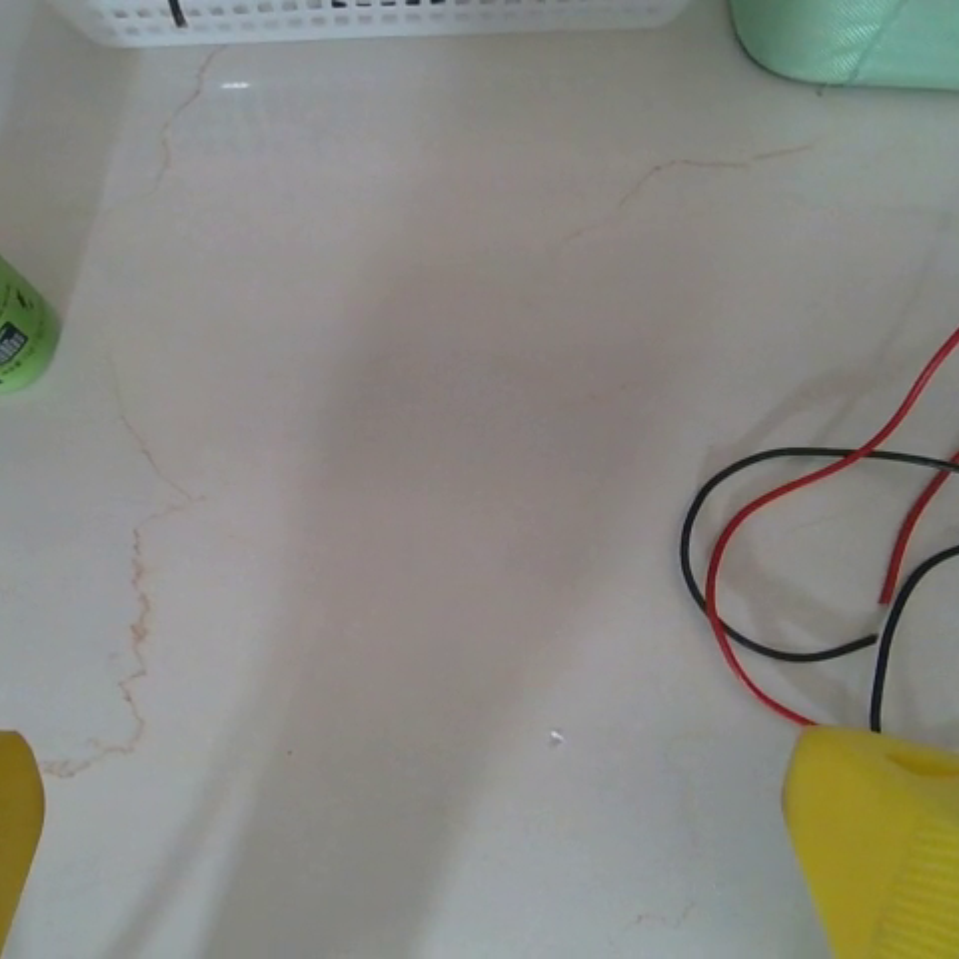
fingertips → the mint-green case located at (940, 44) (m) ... 0.382
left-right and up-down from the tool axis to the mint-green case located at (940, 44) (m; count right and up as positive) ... [0.219, 0.094]
